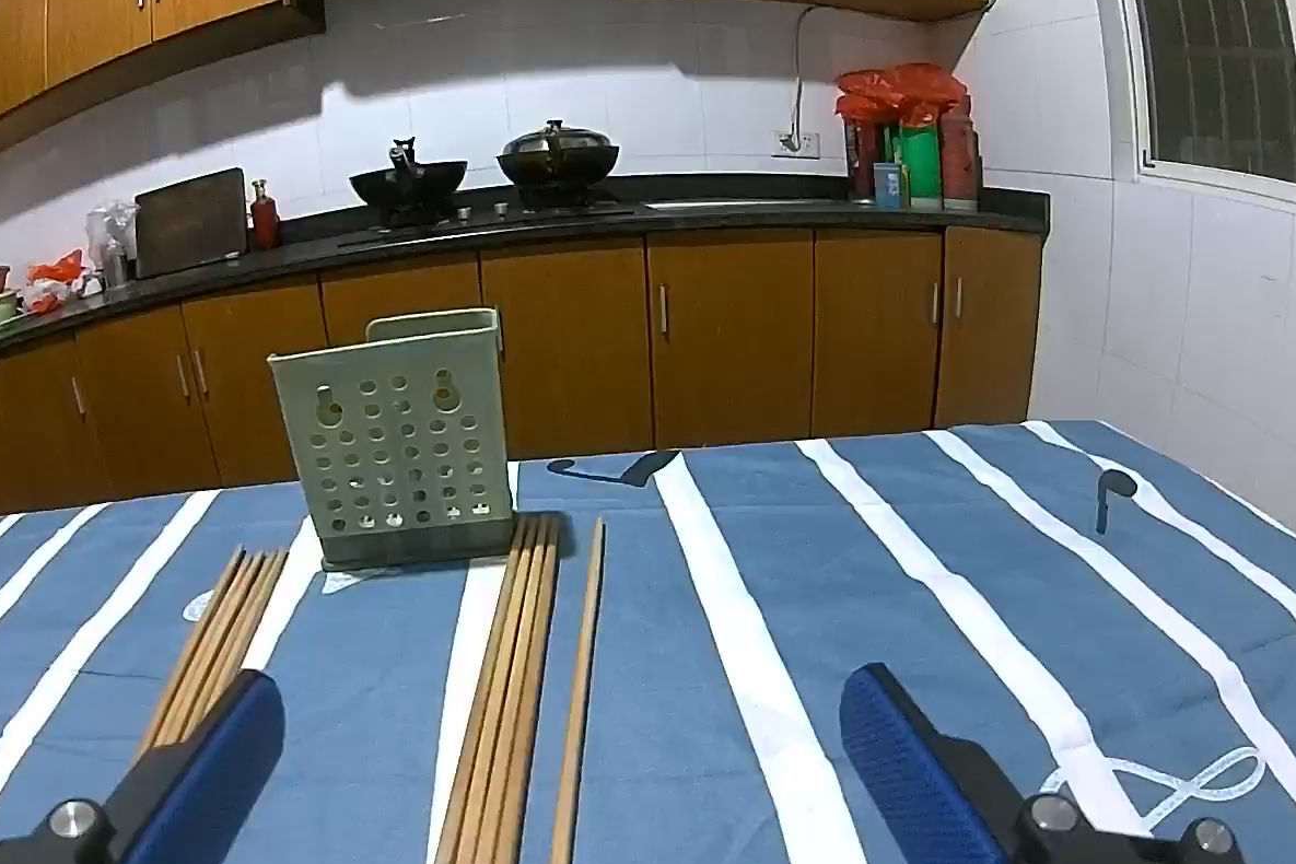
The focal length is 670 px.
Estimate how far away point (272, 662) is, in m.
0.331
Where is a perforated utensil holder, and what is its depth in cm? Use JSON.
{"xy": [390, 420], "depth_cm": 37.7}
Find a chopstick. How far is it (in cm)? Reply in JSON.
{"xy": [597, 548], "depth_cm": 41.6}
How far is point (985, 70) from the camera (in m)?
1.481
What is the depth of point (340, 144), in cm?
180.2
